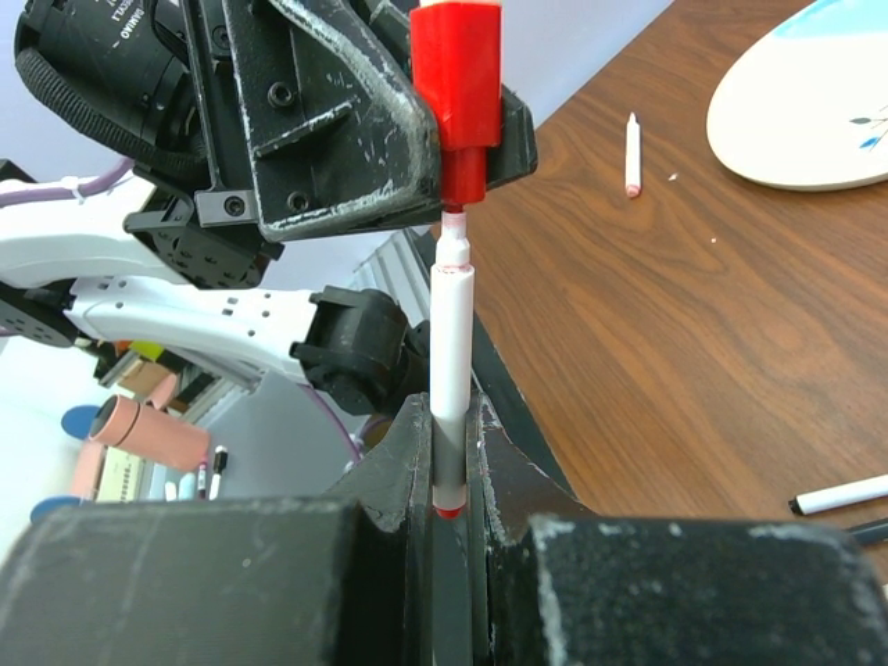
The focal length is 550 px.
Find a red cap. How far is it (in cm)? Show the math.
Pixel: (457, 77)
Opposite edges: (426, 101), (501, 101)
Size in pixels = 501 - 426 = 75 px
Real size ≈ 1.3 cm
Distance = focal length * real size / size in pixels = 550 * 1.3 / 75 = 9.5 cm
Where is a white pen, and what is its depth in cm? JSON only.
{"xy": [451, 335], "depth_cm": 11.8}
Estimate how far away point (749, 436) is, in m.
0.331
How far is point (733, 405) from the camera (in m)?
0.346
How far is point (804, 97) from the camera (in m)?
0.416
